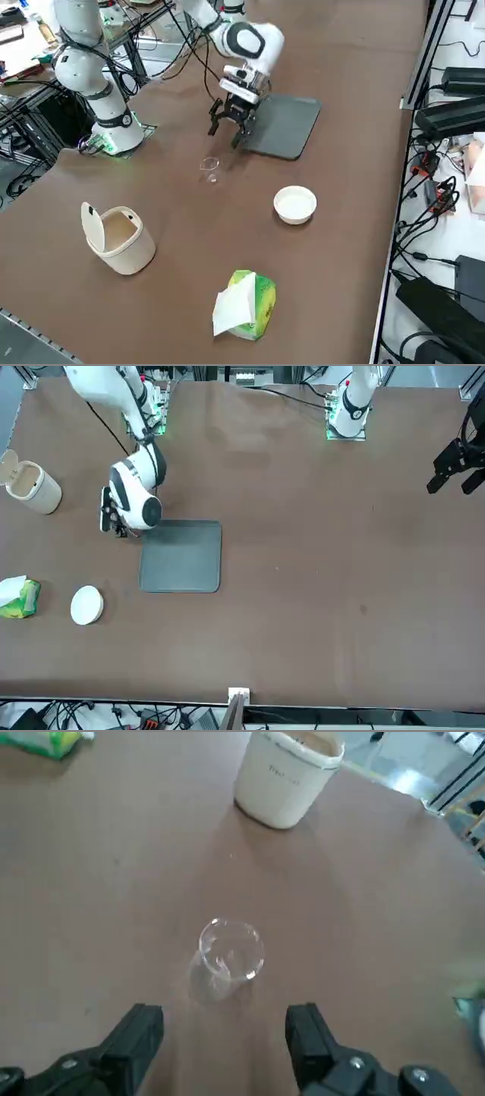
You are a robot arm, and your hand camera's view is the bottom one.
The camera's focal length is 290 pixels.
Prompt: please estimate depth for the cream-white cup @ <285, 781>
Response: 41.0 centimeters

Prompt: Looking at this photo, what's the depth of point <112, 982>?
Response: 27.1 centimeters

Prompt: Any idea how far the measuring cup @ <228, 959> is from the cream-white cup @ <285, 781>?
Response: 26.3 centimeters

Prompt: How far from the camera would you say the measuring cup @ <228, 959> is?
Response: 32.7 centimeters

